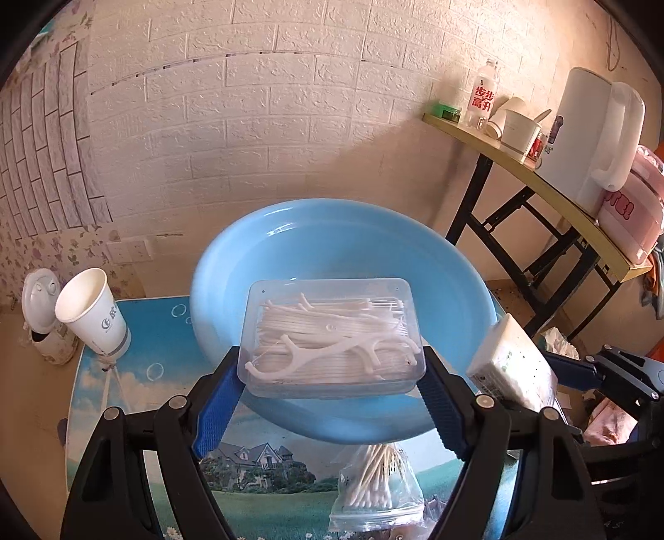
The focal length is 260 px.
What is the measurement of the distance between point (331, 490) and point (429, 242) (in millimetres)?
261

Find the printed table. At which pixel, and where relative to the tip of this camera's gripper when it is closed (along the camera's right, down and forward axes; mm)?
[137,374], offset (-201, 61, 64)

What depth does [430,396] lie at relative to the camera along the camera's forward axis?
9.0cm

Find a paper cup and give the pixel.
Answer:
(93, 316)

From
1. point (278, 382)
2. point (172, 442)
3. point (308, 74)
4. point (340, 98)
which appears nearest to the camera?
point (172, 442)

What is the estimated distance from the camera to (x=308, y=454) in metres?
0.18

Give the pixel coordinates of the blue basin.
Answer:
(290,249)

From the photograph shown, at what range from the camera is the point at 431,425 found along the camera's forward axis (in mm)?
118

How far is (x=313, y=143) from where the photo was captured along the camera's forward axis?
0.56 meters

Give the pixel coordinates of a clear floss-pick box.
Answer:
(332, 339)

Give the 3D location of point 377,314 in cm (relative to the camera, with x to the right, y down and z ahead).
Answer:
(2.1, 1.5, 11.7)

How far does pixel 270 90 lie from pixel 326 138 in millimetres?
184

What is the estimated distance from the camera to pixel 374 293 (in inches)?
4.95

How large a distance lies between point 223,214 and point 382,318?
64.7 cm

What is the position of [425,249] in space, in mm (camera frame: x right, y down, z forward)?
(104, -35, 269)

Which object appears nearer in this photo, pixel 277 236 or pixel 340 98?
pixel 277 236

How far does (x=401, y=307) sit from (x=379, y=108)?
0.59 metres

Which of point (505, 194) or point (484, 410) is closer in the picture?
point (484, 410)

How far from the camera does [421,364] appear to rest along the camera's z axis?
99mm

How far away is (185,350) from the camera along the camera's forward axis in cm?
22.8

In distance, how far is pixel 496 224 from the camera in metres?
0.56
